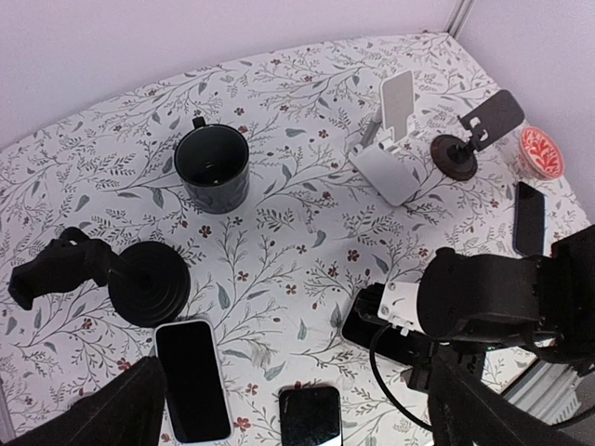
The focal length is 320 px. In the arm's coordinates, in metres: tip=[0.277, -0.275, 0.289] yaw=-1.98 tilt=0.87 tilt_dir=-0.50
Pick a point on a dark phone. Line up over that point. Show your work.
Dark phone: at (309, 411)
Where the gripper would land: (271, 360)
Error right in the picture: about 0.043 m
Error up in the picture: about -0.062 m
Picture right, in the arm's axes = (cos(yaw), sin(yaw)) = (cos(-1.98), sin(-1.98)) = (-0.398, -0.917)
Picture up, in the arm's axes = (-sin(yaw), cos(yaw)) = (0.917, -0.398)
Move = error right * picture right + error up * picture up = 0.043 * (-0.398, -0.917) + (-0.062) * (0.917, -0.398) = (-0.074, -0.015) m
Target = tip + move = (0.277, -0.275) + (-0.074, -0.015) = (0.203, -0.290) m
Distance to move = sqrt((-0.074)^2 + (-0.015)^2) = 0.076 m
Already lined up (within 0.02 m)? 0.076 >= 0.02, so no
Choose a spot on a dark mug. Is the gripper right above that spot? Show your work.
Dark mug: at (211, 153)
Where the gripper would land: (271, 360)
Error right in the picture: about -0.088 m
Error up in the picture: about 0.257 m
Picture right, in the arm's axes = (cos(yaw), sin(yaw)) = (cos(-1.98), sin(-1.98)) = (-0.398, -0.917)
Picture up, in the arm's axes = (-sin(yaw), cos(yaw)) = (0.917, -0.398)
Move = error right * picture right + error up * picture up = -0.088 * (-0.398, -0.917) + 0.257 * (0.917, -0.398) = (0.271, -0.022) m
Target = tip + move = (0.277, -0.275) + (0.271, -0.022) = (0.548, -0.297) m
Distance to move = sqrt(0.271^2 + (-0.022)^2) = 0.272 m
Lined up (within 0.02 m)? 0.272 >= 0.02, so no
